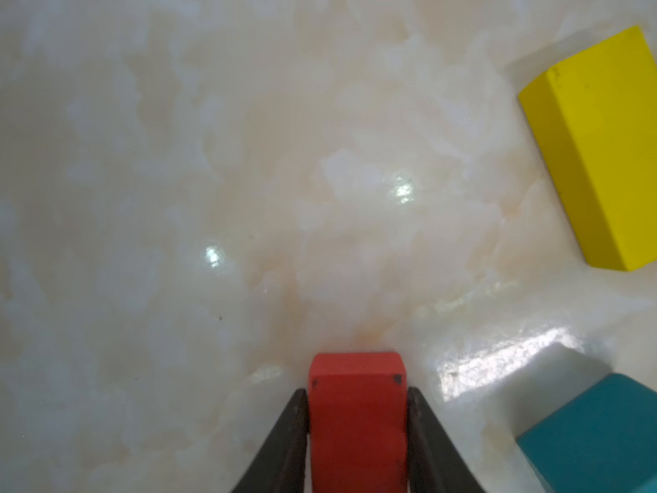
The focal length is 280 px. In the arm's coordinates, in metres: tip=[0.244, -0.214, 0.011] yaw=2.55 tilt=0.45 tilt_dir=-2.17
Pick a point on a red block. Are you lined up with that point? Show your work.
Red block: pixel (357, 446)
Going straight down, the gripper lands at: (358, 405)
Gap right in the image ≈ -0.001 m
Gap up in the image ≈ -0.003 m
Image right, in the arm's axes = (cos(yaw), sin(yaw)) = (cos(2.55), sin(2.55)) = (-0.830, 0.558)
Image up, in the arm's axes = (-sin(yaw), cos(yaw)) = (-0.558, -0.830)
Move = gap right × image right + gap up × image up = -0.001 × (-0.830, 0.558) + (-0.003) × (-0.558, -0.830) = (0.003, 0.002) m
New position = tip + move = (0.244, -0.214) + (0.003, 0.002) = (0.247, -0.212) m
Length of the move = √(0.003² + 0.002²) = 0.004 m
Lined up (within 0.02 m)? 0.004 < 0.02, so yes
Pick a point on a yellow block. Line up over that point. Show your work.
Yellow block: pixel (618, 148)
Going straight down, the gripper lands at: (358, 405)
Gap right in the image ≈ 0.070 m
Gap up in the image ≈ 0.075 m
Image right, in the arm's axes = (cos(yaw), sin(yaw)) = (cos(2.55), sin(2.55)) = (-0.830, 0.558)
Image up, in the arm's axes = (-sin(yaw), cos(yaw)) = (-0.558, -0.830)
Move = gap right × image right + gap up × image up = 0.070 × (-0.830, 0.558) + 0.075 × (-0.558, -0.830) = (-0.100, -0.023) m
New position = tip + move = (0.244, -0.214) + (-0.100, -0.023) = (0.144, -0.237) m
Length of the move = √((-0.100)² + (-0.023)²) = 0.103 m
Lined up already (within 0.02 m)? 0.103 ≥ 0.02, so no
